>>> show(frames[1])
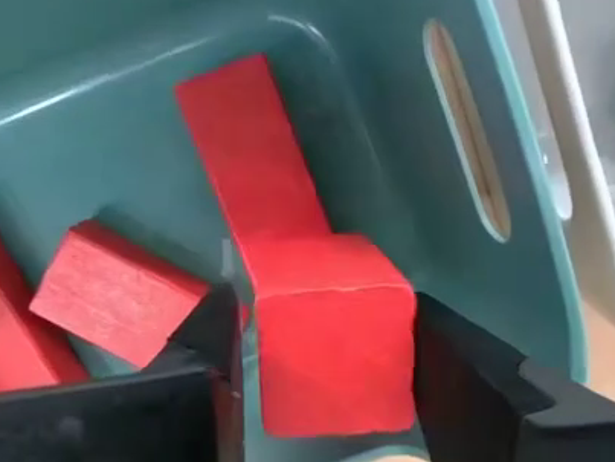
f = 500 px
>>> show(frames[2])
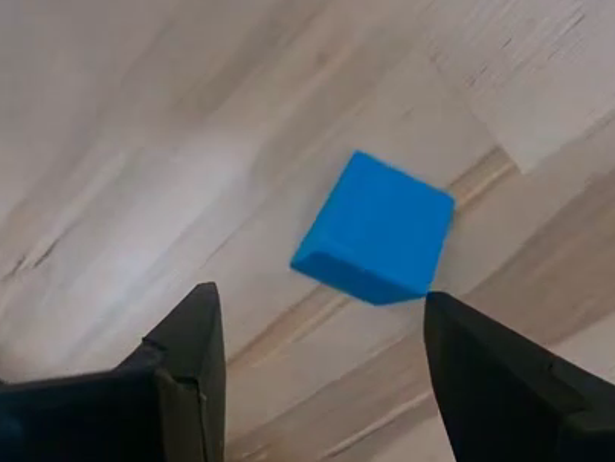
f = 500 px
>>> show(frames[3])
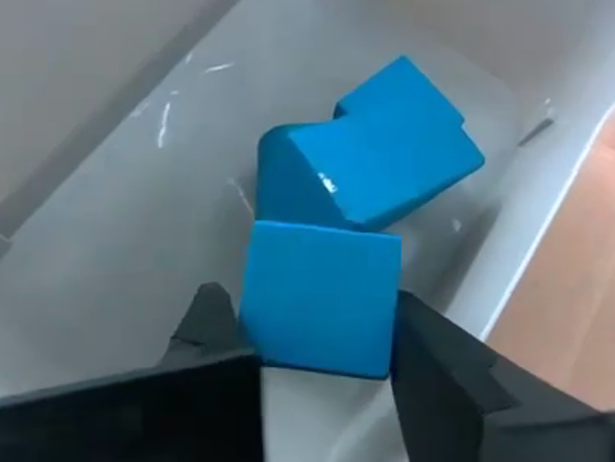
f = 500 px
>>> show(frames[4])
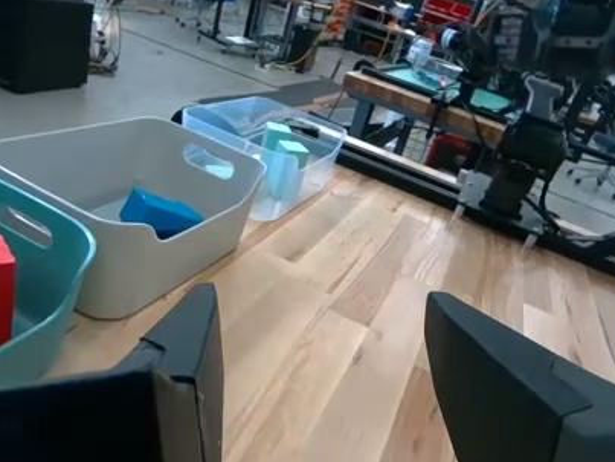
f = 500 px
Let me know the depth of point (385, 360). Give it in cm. 37.7cm.
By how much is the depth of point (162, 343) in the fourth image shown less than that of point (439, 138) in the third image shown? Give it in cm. 6.9cm.
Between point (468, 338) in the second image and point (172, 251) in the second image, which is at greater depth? Point (172, 251) in the second image.
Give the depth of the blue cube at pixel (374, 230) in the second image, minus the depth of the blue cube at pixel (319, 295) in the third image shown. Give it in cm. 2.7cm.
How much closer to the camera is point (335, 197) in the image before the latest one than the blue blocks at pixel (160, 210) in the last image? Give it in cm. 27.4cm.
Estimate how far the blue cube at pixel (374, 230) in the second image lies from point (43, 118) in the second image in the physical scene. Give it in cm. 8.6cm.
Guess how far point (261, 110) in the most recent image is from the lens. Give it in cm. 64.5cm.
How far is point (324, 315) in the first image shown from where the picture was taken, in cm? 8.8cm.
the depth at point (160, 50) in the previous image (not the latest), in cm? 17.6cm.
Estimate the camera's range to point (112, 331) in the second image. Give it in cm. 15.5cm.
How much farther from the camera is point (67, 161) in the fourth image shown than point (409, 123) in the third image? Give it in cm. 26.4cm.
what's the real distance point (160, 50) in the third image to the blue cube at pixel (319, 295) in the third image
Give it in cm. 12.5cm.
